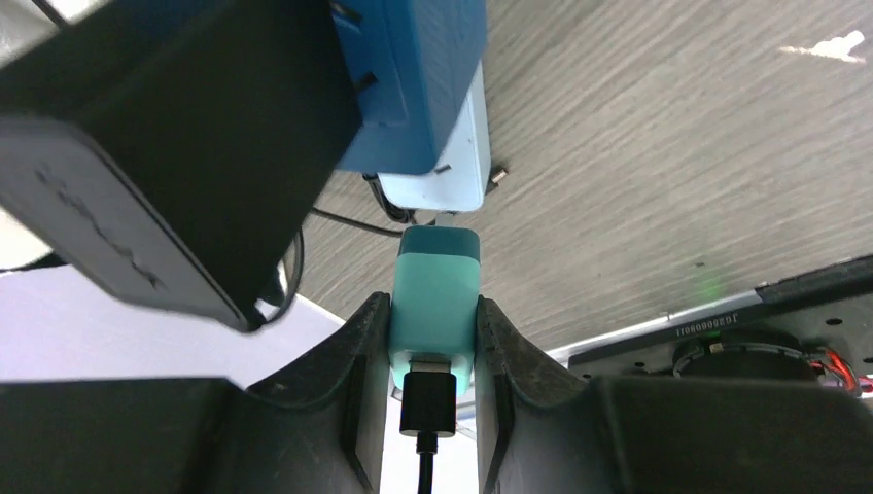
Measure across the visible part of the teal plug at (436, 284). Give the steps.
True size ≈ 4.4 cm
Endpoints: (430, 362), (442, 226)
Apparent size = √((442 - 430)² + (362 - 226)²) = 137 px
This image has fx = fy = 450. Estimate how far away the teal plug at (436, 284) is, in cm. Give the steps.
Depth = focal length · true size / apparent size = 450 · 4.4 / 137 = 14.5 cm
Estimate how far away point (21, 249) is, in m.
0.188
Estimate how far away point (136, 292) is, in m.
0.064
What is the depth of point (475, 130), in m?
0.157
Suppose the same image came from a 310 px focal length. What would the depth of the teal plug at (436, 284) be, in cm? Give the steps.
Depth = focal length · true size / apparent size = 310 · 4.4 / 137 = 10.0 cm
